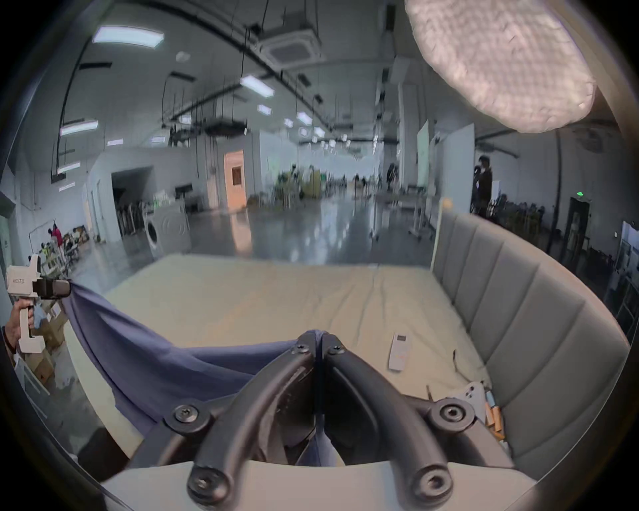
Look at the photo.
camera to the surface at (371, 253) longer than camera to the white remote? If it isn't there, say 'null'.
Yes
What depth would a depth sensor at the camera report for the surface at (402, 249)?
100.6 inches
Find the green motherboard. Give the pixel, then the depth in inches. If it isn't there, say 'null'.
null
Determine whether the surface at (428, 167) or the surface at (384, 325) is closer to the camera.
The surface at (384, 325)
